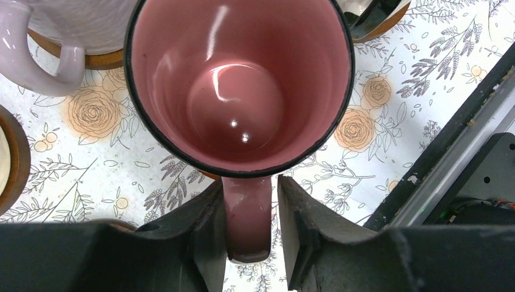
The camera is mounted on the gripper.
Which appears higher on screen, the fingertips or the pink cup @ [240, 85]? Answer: The pink cup @ [240, 85].
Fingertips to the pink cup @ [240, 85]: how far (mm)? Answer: 54mm.
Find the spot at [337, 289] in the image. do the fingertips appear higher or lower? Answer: Higher.
